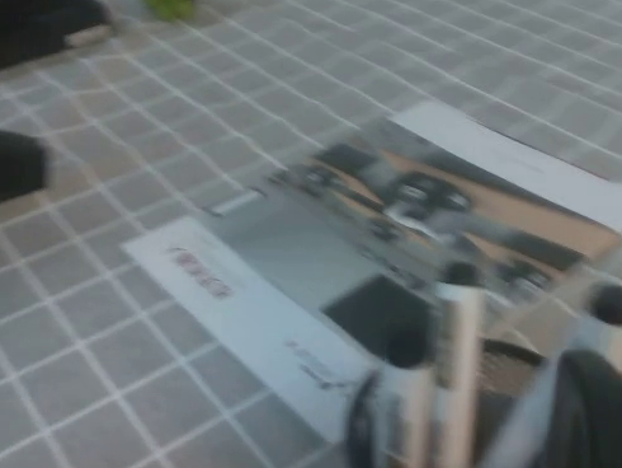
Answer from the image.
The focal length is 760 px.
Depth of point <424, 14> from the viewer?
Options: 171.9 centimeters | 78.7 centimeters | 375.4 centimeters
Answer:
78.7 centimeters
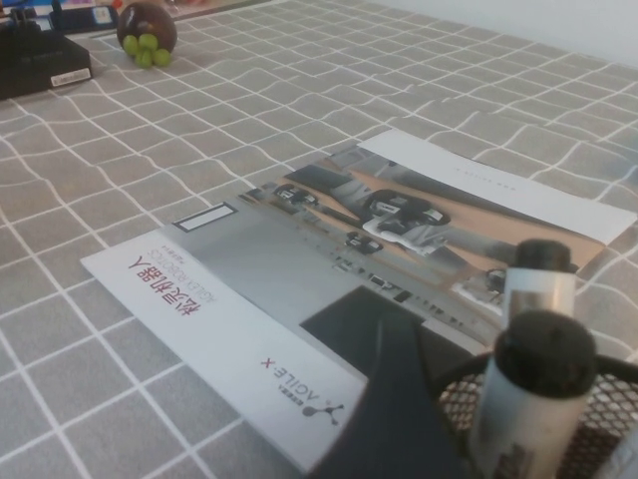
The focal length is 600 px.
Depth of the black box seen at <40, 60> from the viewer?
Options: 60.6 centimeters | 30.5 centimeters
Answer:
60.6 centimeters
